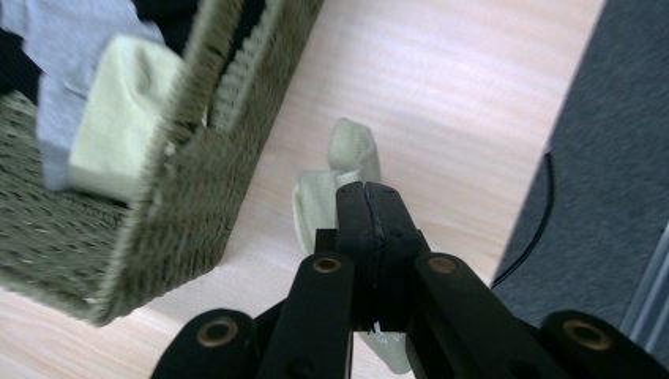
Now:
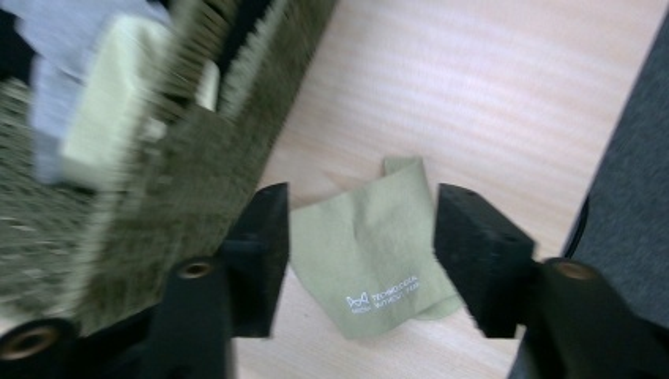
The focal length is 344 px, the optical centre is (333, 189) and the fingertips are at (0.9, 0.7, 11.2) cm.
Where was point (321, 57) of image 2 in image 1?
[301, 72]
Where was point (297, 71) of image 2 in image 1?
[281, 86]
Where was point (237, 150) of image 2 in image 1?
[231, 159]
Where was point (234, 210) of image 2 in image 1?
[228, 209]
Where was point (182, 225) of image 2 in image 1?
[187, 224]
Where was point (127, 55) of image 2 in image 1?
[124, 71]
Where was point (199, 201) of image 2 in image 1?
[201, 203]
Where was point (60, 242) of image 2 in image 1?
[78, 242]
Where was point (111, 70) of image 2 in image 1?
[111, 85]
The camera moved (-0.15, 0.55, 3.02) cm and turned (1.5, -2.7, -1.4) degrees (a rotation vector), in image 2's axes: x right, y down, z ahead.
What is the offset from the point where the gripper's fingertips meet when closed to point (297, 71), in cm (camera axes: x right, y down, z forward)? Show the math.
Match in image 1: (281, 86)
Lens distortion: small
Without the rotation = (281, 86) rotated by (-1.5, 2.7, 1.4) degrees = (300, 95)
Shift in y = 95 − 71 = 24 px
Pixels from centre = 95 − 189 = -94 px
Depth = (focal length × move down − pixels from centre × move ahead) ÷ shift = (344 × 0.55 − (-94) × 3.02) ÷ 24 = (189.2 − (-283.88)) ÷ 24 = 473.08 ÷ 24 = 19.7 cm
Right of the camera = (x − centre x) × depth ÷ focal length = (297 − 333) × 19.7 ÷ 344 = -2.1 cm
Down from the camera = (y − centre y) × depth ÷ focal length = (71 − 189) × 19.7 ÷ 344 = -6.8 cm
From the fingertips = (right, down, depth) − fingertips = (-2.1, -6.8, 19.7) − (0.9, 0.7, 11.2) = (-3.0, -7.5, 8.5) cm
Is that point where the fingertips would close? no
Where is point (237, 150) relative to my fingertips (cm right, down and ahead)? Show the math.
Match in image 1: (231, 159)
Lens distortion: small
Without the rotation = (231, 159) rotated by (-1.5, 2.7, 1.4) degrees = (249, 166)
Shift in y = 166 − 150 = 16 px
Pixels from centre = 166 − 189 = -23 px
Depth = (focal length × move down − pixels from centre × move ahead) ÷ shift = (344 × 0.55 − (-23) × 3.02) ÷ 16 = (189.2 − (-69.46)) ÷ 16 = 258.66 ÷ 16 = 16.2 cm
Right of the camera = (x − centre x) × depth ÷ focal length = (237 − 333) × 16.2 ÷ 344 = -4.5 cm
Down from the camera = (y − centre y) × depth ÷ focal length = (150 − 189) × 16.2 ÷ 344 = -1.8 cm
From the fingertips = (right, down, depth) − fingertips = (-4.5, -1.8, 16.2) − (0.9, 0.7, 11.2) = (-5.4, -2.5, 5.0) cm
Is that point where the fingertips would close? no
